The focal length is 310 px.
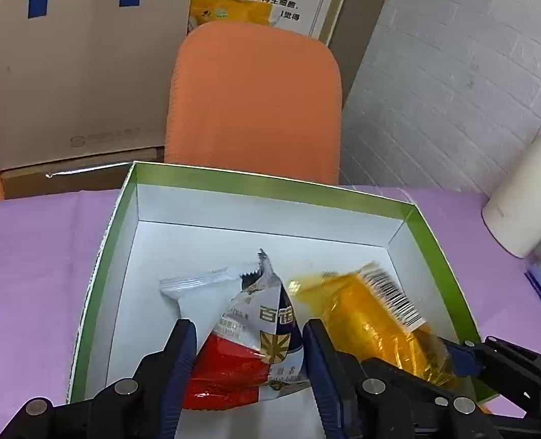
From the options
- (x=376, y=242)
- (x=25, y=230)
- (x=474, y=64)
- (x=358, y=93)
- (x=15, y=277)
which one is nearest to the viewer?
(x=15, y=277)

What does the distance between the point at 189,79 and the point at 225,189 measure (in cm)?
32.5

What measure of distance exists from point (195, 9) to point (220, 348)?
823 millimetres

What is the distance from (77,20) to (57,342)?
54.2cm

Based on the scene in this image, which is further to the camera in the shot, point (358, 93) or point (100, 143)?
point (358, 93)

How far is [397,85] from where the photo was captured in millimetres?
793

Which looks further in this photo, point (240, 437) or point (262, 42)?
point (262, 42)

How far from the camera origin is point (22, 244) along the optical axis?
222mm

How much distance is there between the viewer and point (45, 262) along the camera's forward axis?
21.8 centimetres

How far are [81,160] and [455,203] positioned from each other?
2.436 feet

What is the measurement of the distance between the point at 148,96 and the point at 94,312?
1.763 feet

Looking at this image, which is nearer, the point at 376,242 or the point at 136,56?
the point at 376,242

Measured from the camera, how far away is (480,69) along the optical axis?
53.8 cm

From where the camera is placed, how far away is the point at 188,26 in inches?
20.42

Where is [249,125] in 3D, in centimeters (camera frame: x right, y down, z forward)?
(-3.8, -17.7, 57.2)

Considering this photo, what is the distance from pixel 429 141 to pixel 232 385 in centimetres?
79.2

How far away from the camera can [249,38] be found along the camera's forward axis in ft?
1.659

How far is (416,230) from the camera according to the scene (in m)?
0.296

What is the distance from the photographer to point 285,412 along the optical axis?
0.190 metres

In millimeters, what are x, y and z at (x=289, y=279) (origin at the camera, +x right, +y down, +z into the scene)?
(17, 54, 276)

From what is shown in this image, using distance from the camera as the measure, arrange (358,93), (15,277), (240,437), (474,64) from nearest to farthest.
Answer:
(240,437) → (15,277) → (474,64) → (358,93)

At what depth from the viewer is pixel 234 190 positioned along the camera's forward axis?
10.59 inches

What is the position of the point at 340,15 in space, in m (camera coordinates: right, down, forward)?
(0.221, -0.624, 0.789)
